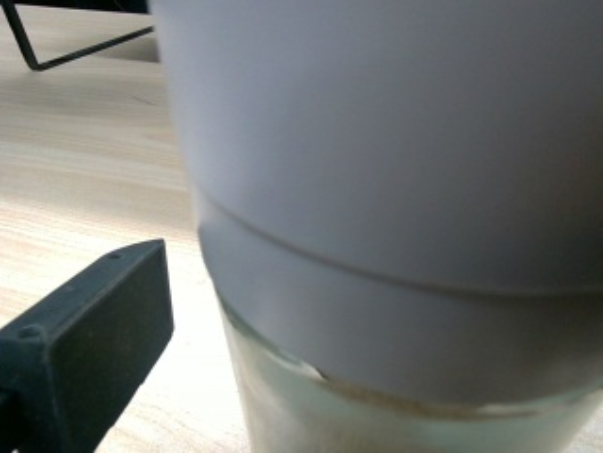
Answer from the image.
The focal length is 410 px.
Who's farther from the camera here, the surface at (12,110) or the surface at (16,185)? surface at (12,110)
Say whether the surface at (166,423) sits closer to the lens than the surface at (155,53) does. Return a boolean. True
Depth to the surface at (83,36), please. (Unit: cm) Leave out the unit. 45.4
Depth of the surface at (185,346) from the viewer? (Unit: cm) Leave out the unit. 13.7
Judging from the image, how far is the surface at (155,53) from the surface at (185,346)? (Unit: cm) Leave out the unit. 35.1
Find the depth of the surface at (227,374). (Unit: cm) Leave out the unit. 12.9
